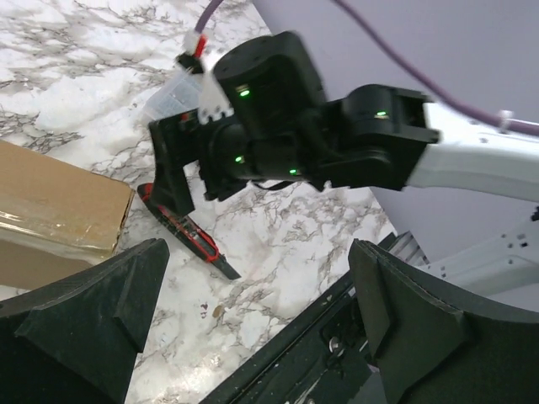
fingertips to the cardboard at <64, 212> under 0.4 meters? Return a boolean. True
